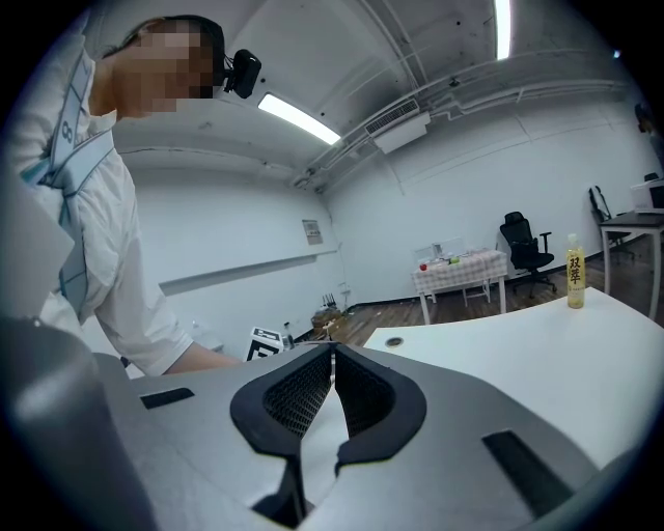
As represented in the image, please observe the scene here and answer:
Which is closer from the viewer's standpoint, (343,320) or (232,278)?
(232,278)

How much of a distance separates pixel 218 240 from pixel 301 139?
6.524 feet

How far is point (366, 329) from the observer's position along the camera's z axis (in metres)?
2.359

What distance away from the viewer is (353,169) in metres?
2.892

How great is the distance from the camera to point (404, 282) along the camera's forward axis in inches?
111.28

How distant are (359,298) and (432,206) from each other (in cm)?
234.9

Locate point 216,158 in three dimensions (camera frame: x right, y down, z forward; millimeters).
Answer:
(-1661, -1519, 1645)

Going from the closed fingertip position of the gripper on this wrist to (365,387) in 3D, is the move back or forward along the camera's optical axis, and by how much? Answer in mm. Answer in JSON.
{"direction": "back", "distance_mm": 30}

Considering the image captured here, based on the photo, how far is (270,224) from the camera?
7.992 ft

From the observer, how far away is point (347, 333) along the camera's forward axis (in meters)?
2.416

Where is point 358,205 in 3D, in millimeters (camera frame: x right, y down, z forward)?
(499, -1240, 3110)

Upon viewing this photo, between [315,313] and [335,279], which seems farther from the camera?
[335,279]

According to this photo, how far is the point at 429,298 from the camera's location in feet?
8.305

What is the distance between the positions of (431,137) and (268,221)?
316.0cm

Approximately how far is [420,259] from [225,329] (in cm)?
290.5

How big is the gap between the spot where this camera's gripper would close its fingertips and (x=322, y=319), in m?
2.755

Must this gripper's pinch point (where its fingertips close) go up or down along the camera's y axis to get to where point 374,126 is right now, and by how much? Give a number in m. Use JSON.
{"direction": "up", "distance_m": 2.071}

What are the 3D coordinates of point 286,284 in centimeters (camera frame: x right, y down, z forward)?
(-78.9, 31.5, 254.6)

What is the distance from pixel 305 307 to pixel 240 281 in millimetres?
1194

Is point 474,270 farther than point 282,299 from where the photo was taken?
No

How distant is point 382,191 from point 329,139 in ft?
4.616

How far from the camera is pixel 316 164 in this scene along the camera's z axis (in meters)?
2.686

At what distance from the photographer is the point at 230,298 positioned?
1.875m

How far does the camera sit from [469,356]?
0.302 meters

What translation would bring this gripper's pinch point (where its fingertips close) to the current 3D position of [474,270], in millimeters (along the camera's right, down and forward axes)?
(1404, -10, 1154)
